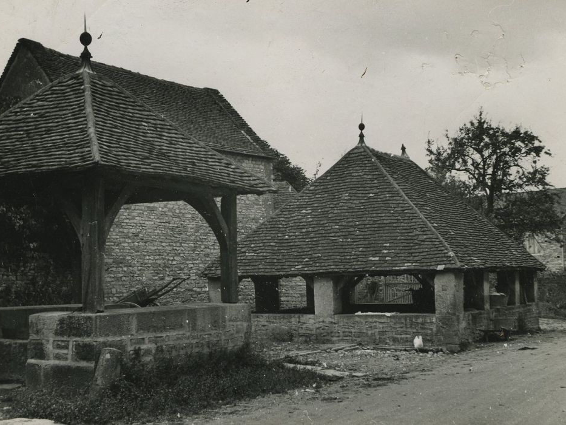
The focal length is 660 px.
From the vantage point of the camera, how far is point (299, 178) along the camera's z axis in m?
46.2

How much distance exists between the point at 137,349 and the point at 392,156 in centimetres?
1316

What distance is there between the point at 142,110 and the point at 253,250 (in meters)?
7.15

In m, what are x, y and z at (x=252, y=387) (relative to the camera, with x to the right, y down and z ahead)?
(-0.39, 2.22, 8.34)

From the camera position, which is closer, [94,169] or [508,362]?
[94,169]

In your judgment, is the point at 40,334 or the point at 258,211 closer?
the point at 40,334

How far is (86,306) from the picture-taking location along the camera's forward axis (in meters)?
7.81

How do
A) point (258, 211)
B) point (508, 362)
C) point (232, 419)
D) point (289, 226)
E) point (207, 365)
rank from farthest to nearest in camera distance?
1. point (258, 211)
2. point (289, 226)
3. point (508, 362)
4. point (207, 365)
5. point (232, 419)

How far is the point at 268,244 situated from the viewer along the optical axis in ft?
54.4

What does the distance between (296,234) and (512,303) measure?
6678mm

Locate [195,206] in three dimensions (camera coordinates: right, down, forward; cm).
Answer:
(-129, -8, 963)

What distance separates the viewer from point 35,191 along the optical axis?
29.5 feet

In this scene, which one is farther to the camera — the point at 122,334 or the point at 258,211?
the point at 258,211

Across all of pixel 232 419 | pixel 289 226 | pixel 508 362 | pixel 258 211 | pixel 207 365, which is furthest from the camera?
pixel 258 211

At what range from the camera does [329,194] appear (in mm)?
17443

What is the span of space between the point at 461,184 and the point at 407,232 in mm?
14552

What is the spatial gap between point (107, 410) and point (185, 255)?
54.3ft

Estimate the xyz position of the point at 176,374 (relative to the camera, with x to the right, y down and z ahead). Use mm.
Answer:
(-1318, 1996, 8096)

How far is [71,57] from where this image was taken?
22.6m

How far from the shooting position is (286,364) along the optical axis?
33.9 ft

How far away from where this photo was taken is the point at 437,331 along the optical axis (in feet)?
45.1

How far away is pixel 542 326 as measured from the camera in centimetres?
2140

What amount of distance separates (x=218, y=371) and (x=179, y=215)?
15.2 metres
